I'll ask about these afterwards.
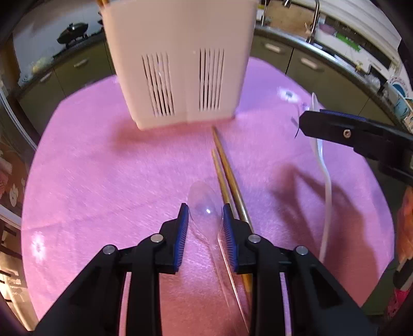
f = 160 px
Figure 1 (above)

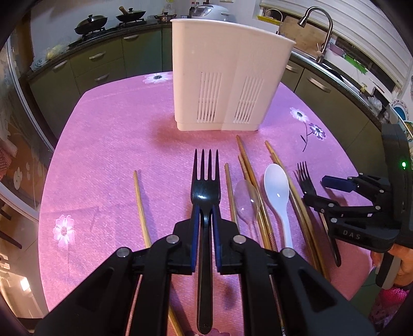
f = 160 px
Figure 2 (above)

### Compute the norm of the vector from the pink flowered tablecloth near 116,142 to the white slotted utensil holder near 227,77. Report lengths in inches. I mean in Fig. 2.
7.0 inches

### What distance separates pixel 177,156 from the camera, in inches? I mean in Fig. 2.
8.0 inches

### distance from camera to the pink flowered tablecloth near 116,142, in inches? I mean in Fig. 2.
8.2 inches

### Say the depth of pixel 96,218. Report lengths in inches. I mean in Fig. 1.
5.0 inches

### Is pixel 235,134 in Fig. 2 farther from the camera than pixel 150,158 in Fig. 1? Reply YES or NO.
YES

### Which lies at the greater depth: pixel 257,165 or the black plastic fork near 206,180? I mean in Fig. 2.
Pixel 257,165

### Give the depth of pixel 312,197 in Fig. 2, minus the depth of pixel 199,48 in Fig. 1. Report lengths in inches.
2.3 inches

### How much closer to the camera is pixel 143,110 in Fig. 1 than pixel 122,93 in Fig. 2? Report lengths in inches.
4.9 inches

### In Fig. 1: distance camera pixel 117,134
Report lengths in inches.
7.3 inches

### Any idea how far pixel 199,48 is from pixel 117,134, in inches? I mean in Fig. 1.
5.8 inches

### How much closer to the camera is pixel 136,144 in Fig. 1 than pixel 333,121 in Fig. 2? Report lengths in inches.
15.3 inches

